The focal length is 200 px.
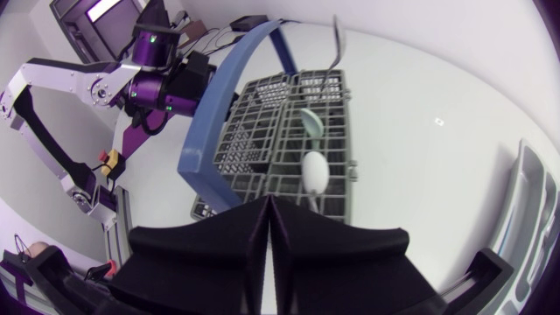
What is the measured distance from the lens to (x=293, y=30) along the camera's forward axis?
2.346ft

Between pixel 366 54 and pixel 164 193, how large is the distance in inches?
24.07

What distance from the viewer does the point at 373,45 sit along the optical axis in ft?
1.560

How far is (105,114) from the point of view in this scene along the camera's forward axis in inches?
78.78

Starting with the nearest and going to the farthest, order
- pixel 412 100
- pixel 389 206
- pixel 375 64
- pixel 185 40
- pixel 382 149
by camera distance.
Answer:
1. pixel 389 206
2. pixel 382 149
3. pixel 412 100
4. pixel 375 64
5. pixel 185 40

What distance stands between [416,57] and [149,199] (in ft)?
2.506

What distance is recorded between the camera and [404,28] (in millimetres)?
410

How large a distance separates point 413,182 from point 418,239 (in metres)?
0.085

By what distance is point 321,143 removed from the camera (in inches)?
7.36

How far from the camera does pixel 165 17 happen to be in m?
0.618

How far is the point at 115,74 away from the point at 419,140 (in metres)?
0.474

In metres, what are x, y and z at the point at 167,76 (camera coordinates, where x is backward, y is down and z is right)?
(-0.228, -0.095, -0.140)

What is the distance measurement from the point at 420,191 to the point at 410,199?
0.068 ft

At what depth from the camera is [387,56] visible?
1.395ft

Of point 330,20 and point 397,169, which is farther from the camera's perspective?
point 330,20

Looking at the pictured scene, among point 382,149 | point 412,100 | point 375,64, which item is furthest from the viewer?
point 375,64

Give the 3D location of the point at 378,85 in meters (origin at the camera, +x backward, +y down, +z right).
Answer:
(-0.371, -0.134, 0.229)

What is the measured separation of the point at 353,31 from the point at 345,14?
7.3cm

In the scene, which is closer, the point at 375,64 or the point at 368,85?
the point at 368,85

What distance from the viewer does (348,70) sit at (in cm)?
43.4

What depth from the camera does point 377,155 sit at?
0.280m

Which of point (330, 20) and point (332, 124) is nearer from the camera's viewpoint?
point (332, 124)

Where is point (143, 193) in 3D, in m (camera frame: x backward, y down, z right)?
(-0.408, 0.115, -0.318)
